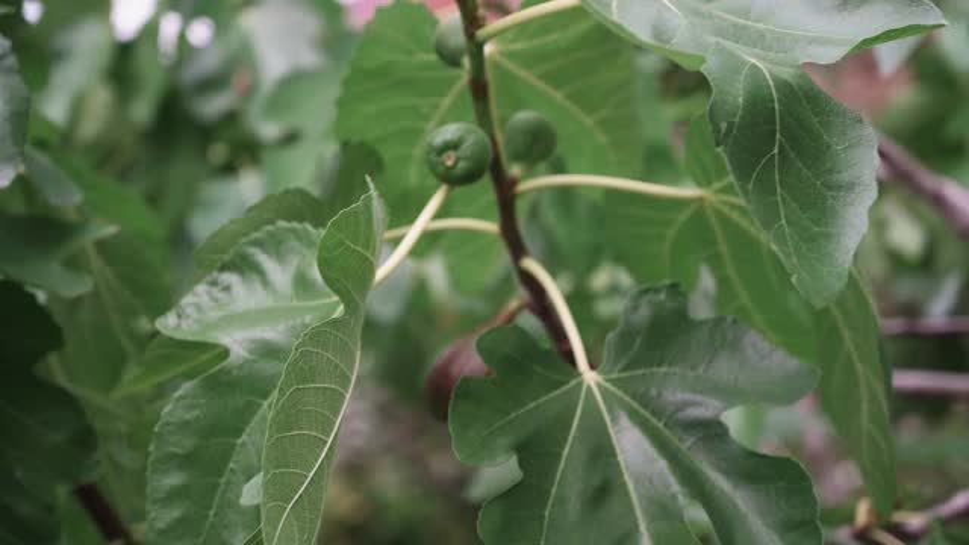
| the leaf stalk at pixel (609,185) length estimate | 7 cm |
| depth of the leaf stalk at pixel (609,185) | 61 cm |
